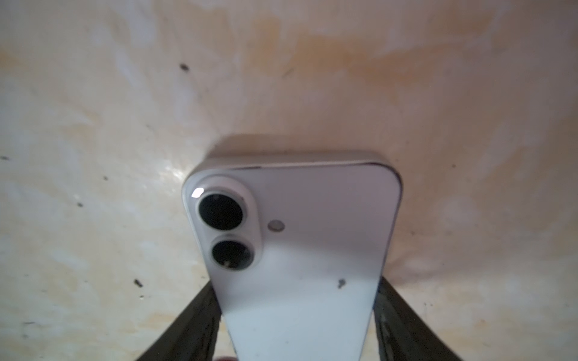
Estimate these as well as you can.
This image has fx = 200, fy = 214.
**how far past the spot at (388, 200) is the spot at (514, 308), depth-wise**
Looks like 3.2 cm.

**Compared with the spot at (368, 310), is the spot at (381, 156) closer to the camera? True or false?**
true

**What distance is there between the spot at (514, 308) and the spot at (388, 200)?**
Best guess: 9.7 cm.

